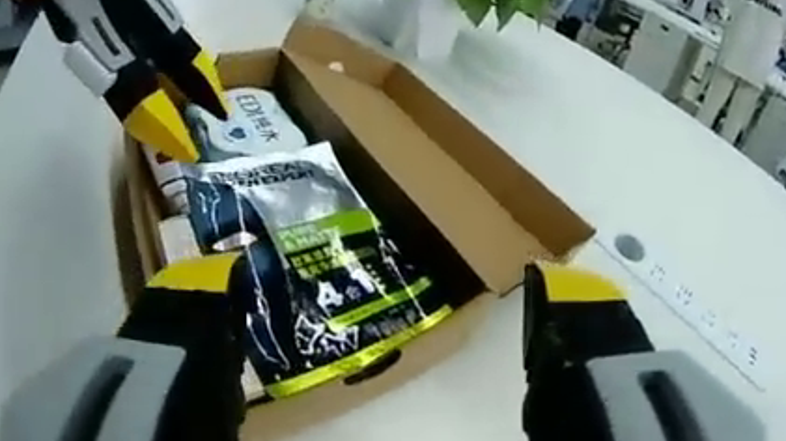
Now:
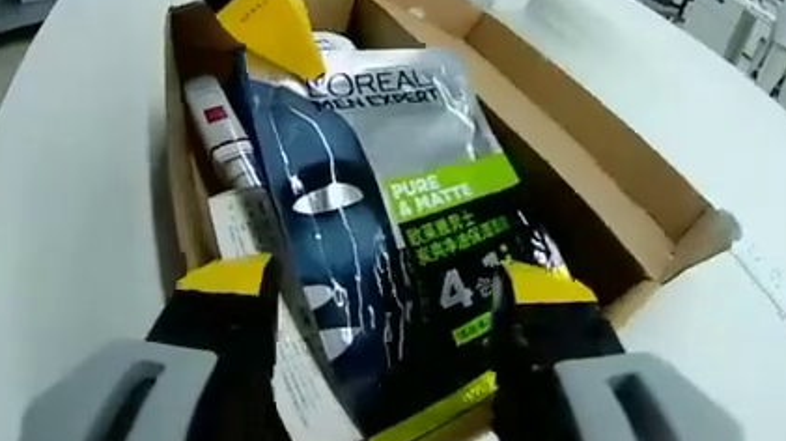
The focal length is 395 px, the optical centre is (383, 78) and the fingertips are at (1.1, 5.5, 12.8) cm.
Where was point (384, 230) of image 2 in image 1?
[274, 258]
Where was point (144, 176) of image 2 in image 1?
[107, 203]
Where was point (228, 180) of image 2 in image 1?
[175, 208]
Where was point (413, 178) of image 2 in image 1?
[295, 226]
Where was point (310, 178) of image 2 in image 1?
[223, 229]
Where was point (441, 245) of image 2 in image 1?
[317, 266]
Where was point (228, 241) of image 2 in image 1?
[175, 251]
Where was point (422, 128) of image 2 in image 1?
[302, 195]
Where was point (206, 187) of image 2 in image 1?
[157, 214]
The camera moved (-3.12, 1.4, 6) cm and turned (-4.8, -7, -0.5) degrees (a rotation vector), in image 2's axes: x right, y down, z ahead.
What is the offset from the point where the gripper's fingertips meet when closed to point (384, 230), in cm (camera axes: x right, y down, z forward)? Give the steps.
In image 1: (274, 258)
Lens distortion: too large to triangulate
Estimated depth ≈ 13.6 cm
Right of the camera ≈ 0.0 cm
Down from the camera ≈ 5.5 cm
From the fingertips = (right, down, depth) - fingertips = (0.0, 5.5, 13.6) - (1.1, 5.5, 12.8) = (-1.1, 0.0, 0.8) cm
Would the fingertips close on that exact spot? maybe
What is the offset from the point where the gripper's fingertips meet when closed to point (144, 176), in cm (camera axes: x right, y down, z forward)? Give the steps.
In image 1: (107, 203)
Lens distortion: too large to triangulate
Estimated depth ≈ 22.8 cm
Right of the camera ≈ -16.4 cm
Down from the camera ≈ 6.7 cm
From the fingertips = (right, down, depth) - fingertips = (-16.4, 6.7, 22.8) - (1.1, 5.5, 12.8) = (-17.5, 1.2, 10.0) cm
Would the fingertips close on that exact spot? no
